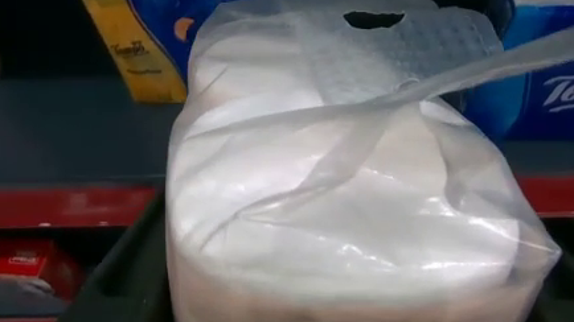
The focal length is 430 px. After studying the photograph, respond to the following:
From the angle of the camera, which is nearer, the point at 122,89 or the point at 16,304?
the point at 122,89

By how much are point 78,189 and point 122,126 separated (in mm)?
77

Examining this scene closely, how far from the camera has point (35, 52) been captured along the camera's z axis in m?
0.49

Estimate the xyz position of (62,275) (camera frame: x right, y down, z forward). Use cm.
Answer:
(-38.0, 19.5, 72.8)

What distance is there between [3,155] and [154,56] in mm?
178

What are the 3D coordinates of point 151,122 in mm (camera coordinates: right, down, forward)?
(-134, -38, 433)

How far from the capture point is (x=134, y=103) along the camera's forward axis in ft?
1.47

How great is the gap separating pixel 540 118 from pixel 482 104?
0.183 feet

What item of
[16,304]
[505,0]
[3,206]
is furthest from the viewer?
[16,304]

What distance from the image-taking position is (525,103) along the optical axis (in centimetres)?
34.8

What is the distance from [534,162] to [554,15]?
0.484 feet

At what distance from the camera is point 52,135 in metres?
0.43

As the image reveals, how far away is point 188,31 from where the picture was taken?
14.24 inches

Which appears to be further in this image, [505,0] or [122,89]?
[122,89]

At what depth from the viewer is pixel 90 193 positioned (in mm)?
389

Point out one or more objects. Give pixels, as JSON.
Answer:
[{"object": "white tissue-roll pack", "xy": [347, 184]}]

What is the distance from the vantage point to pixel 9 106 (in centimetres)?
45.5

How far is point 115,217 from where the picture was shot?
40.2 centimetres
